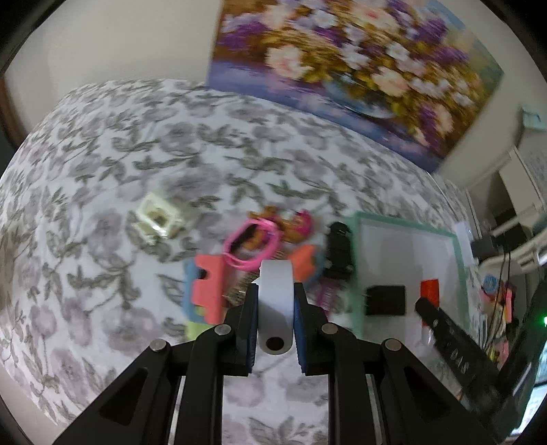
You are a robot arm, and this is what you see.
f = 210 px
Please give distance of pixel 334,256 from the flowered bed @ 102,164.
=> 36cm
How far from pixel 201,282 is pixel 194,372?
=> 15cm
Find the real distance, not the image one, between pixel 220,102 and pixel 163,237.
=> 28cm
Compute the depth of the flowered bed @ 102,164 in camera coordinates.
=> 24cm
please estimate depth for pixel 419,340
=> 23cm
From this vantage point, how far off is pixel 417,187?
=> 39cm
